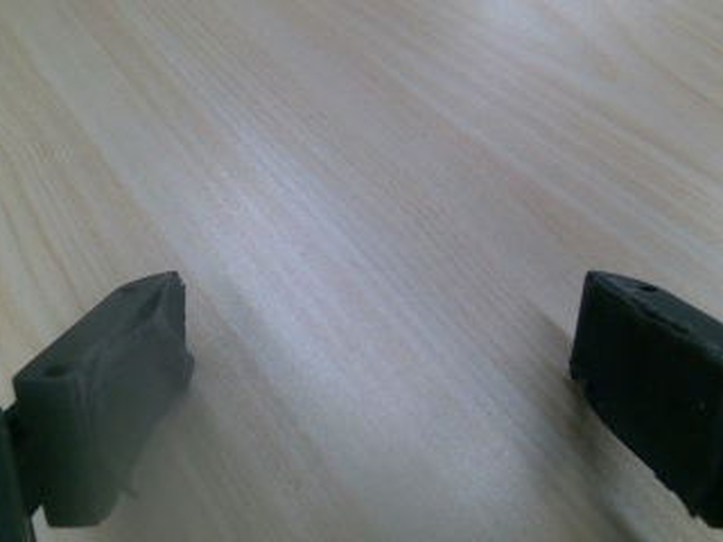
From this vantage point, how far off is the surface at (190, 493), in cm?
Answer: I'd estimate 9.1 centimetres.
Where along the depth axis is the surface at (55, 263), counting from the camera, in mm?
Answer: The depth is 113 millimetres.
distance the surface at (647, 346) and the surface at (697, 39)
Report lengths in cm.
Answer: Approximately 13.6 centimetres.
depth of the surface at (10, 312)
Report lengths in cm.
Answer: Depth: 10.6 centimetres.
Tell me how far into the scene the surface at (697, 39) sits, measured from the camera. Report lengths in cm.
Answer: 15.9 centimetres from the camera.
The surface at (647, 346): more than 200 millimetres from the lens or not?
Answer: No
